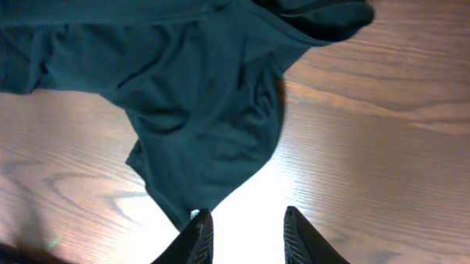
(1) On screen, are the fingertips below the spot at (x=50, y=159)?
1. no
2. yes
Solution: 2. yes
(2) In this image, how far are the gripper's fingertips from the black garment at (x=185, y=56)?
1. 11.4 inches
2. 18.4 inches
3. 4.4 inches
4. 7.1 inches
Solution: 1. 11.4 inches
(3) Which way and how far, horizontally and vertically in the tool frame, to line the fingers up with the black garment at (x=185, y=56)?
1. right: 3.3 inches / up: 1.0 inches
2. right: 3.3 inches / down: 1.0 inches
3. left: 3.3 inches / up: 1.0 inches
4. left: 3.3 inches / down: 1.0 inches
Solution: 3. left: 3.3 inches / up: 1.0 inches
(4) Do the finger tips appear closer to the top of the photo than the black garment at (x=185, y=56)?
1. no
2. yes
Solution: 1. no
